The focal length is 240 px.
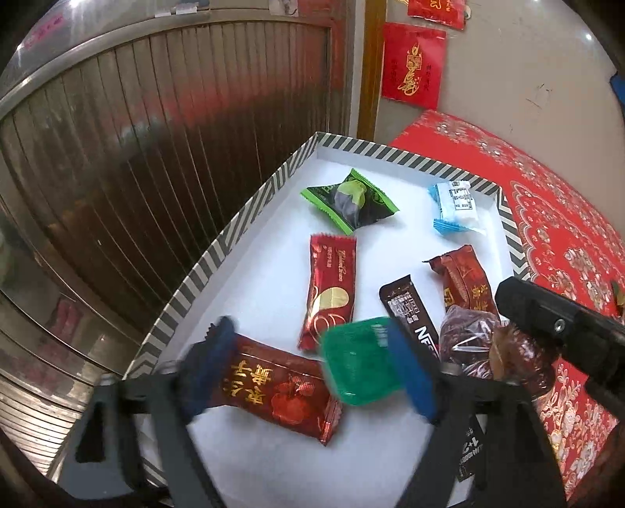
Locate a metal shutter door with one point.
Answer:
[156,137]

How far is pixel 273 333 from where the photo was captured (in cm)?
14.3

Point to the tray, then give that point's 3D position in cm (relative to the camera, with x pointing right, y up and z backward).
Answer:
[219,250], at (-5.8, 0.5, -14.8)

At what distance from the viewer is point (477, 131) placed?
439 mm

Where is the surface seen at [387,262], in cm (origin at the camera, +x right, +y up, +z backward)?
(5.9, -0.4, -17.7)

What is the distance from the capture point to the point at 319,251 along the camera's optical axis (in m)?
0.167

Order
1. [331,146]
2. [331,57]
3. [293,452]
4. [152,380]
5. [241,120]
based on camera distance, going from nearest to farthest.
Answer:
[152,380] → [293,452] → [331,146] → [241,120] → [331,57]

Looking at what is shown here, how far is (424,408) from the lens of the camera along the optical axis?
0.208ft

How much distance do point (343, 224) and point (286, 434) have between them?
0.482 feet

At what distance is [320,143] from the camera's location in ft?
0.831

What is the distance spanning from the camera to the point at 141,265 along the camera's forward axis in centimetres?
28.3

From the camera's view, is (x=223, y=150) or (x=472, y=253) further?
(x=223, y=150)

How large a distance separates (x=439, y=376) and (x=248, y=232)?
6.09 inches

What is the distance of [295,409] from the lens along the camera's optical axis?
10.0 centimetres

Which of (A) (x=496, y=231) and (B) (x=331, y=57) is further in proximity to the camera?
(B) (x=331, y=57)

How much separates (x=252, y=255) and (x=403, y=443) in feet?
0.545

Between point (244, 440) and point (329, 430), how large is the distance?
4.8cm

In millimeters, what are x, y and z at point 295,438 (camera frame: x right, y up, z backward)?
(-8, -97, -102)

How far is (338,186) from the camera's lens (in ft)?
0.623
